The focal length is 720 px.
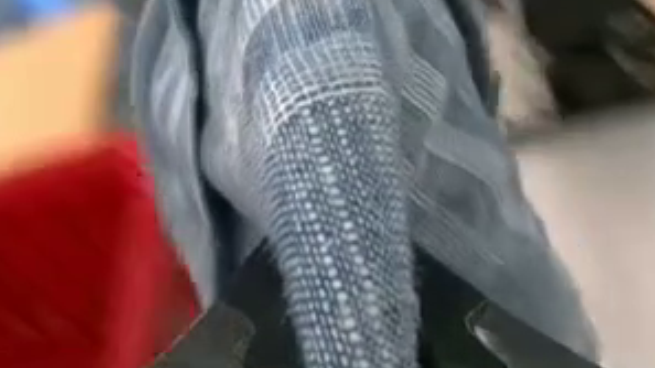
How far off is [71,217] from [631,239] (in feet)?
1.25

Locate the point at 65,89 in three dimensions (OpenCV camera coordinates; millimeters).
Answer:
(-288, -104, 756)

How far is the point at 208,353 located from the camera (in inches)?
2.54

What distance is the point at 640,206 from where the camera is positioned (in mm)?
538

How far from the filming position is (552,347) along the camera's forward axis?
68 millimetres

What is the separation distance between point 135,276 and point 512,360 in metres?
0.31

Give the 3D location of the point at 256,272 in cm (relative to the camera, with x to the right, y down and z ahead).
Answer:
(-0.8, 1.0, 8.3)

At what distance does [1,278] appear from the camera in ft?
1.57

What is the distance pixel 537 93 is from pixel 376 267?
1.828 ft

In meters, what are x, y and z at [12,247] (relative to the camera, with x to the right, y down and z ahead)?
(-0.207, 0.042, 0.456)

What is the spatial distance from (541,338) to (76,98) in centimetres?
73.9

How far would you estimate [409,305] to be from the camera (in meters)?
0.07

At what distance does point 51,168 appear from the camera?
1.360 feet

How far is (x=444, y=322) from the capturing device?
0.237ft

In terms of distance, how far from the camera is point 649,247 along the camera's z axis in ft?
1.69

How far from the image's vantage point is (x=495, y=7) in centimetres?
67.4

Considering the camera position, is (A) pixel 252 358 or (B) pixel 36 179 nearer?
(A) pixel 252 358

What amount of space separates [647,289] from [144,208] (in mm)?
337

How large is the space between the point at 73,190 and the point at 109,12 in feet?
1.56
